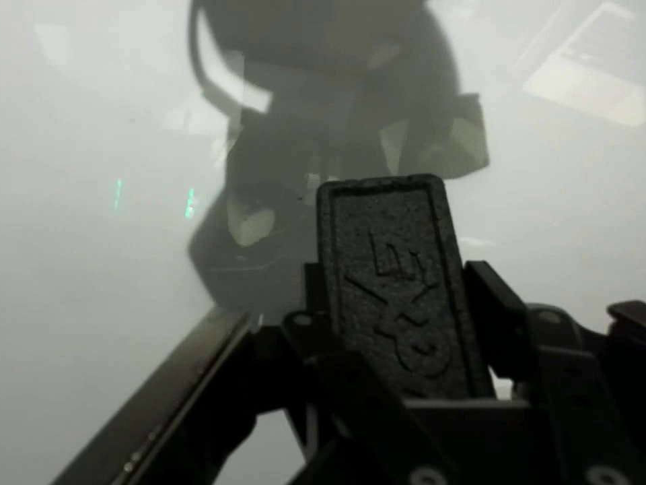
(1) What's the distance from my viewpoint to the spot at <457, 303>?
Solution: 14.9 cm.
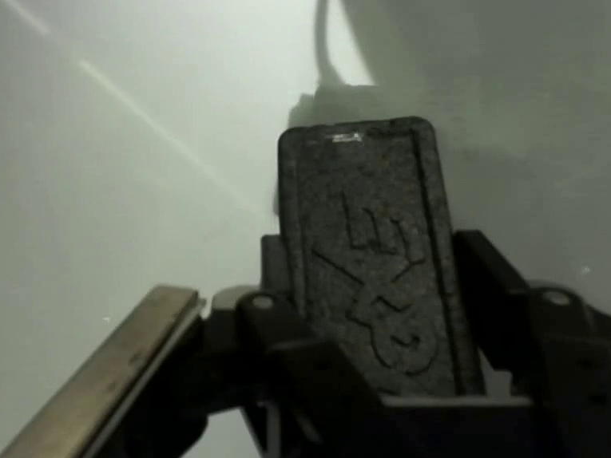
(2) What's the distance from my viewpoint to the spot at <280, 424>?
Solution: 10.3 cm.
